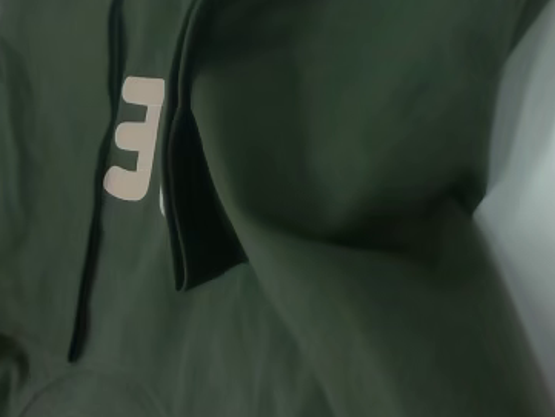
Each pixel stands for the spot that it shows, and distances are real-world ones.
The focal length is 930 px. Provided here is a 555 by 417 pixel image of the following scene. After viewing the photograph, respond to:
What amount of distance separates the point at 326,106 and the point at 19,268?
21.9cm

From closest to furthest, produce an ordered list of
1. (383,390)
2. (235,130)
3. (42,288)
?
(383,390) → (235,130) → (42,288)

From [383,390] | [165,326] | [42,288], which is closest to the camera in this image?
[383,390]

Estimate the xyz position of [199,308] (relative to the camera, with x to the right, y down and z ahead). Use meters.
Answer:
(-0.028, 0.036, 0.338)

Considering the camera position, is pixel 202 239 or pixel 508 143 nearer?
pixel 508 143

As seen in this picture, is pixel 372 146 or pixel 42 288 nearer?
pixel 372 146

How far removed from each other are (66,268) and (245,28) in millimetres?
168

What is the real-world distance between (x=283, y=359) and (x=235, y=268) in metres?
0.04

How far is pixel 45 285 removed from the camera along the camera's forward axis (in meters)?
0.43

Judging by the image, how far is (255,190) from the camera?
0.27 meters

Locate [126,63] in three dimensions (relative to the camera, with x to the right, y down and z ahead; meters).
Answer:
(-0.067, -0.064, 0.410)

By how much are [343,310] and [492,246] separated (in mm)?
43

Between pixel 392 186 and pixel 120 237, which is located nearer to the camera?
pixel 392 186

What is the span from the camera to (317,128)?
279mm

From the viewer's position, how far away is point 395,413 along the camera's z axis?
0.23 meters

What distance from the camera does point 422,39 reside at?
261 mm

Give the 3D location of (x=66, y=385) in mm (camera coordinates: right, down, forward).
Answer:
(-89, 75, 400)

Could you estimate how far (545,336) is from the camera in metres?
0.23

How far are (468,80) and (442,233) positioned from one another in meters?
0.04

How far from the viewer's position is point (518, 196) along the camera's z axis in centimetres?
24.4

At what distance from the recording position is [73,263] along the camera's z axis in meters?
0.41

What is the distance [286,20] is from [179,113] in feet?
0.15

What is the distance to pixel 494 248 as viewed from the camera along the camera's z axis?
247mm
